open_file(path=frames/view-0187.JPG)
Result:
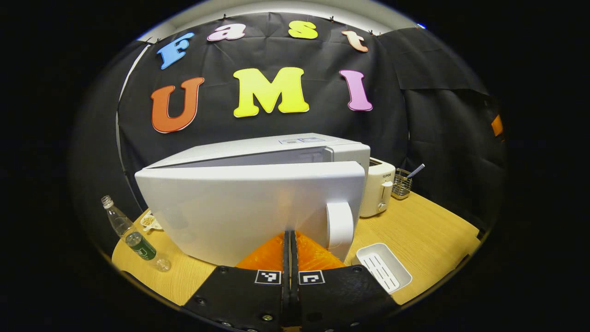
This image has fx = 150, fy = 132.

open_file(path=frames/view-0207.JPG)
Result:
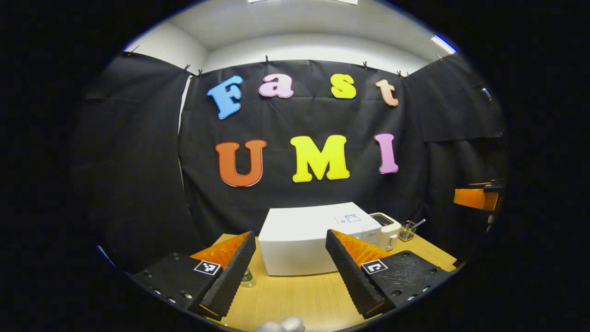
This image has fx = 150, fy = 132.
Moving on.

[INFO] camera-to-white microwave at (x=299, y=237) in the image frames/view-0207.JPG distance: 15 in
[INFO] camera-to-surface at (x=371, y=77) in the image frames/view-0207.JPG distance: 32 in
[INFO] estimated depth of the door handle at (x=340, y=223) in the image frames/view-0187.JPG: 5 in
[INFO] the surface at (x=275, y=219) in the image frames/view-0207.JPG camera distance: 20 in
